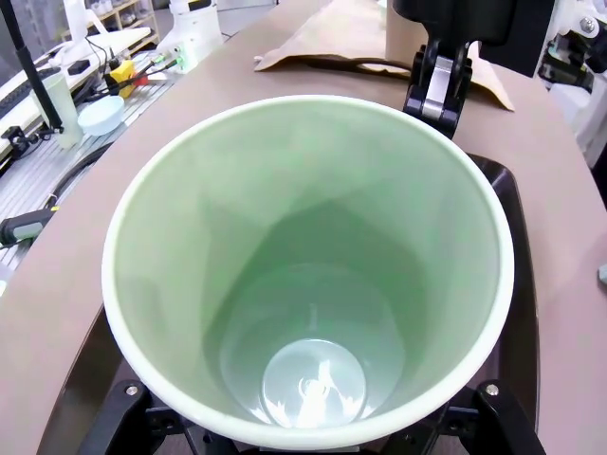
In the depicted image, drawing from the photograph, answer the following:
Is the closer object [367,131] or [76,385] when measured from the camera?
[367,131]

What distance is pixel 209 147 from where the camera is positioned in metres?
0.11

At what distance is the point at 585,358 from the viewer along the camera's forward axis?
194 mm

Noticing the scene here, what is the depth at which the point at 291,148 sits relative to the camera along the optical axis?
0.386 feet

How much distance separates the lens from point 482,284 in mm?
79

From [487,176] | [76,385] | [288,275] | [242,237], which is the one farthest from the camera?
[487,176]

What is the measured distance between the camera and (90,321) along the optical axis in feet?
0.74

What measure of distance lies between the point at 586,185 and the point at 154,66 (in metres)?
0.90

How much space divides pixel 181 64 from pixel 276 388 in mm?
830

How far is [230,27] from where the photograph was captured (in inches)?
120.72

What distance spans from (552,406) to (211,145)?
262 mm

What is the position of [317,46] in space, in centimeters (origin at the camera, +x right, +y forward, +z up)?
(1.5, 48.6, 29.6)

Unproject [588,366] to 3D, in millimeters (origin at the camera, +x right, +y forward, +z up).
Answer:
(220, 190, -103)

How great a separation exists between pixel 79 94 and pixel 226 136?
0.85 metres

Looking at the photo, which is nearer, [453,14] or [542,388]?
[453,14]

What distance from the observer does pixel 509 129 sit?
1.233 feet

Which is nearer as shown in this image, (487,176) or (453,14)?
(453,14)

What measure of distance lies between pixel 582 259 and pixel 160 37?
397.9cm

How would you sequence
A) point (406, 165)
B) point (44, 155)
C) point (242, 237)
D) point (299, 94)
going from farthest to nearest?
point (44, 155) > point (299, 94) > point (242, 237) > point (406, 165)

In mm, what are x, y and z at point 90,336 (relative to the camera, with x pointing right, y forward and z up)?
(-142, 187, -66)

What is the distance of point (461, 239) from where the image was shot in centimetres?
9.4

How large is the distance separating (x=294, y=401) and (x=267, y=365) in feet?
0.08

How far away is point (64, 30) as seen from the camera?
6.799 feet
